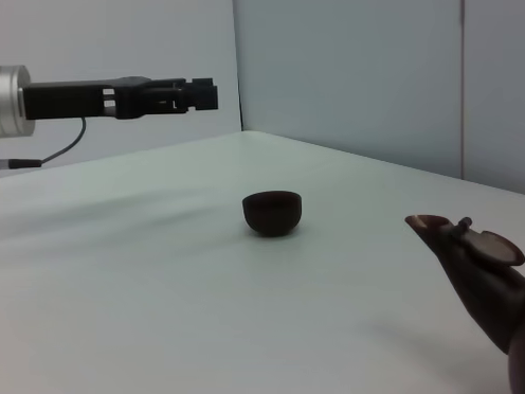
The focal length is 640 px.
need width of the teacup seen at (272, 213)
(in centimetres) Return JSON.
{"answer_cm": 5}
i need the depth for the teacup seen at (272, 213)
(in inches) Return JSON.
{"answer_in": 21}
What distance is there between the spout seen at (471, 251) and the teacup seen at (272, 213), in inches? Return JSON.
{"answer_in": 10}
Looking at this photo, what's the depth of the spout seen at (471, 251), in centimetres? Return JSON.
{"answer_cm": 28}
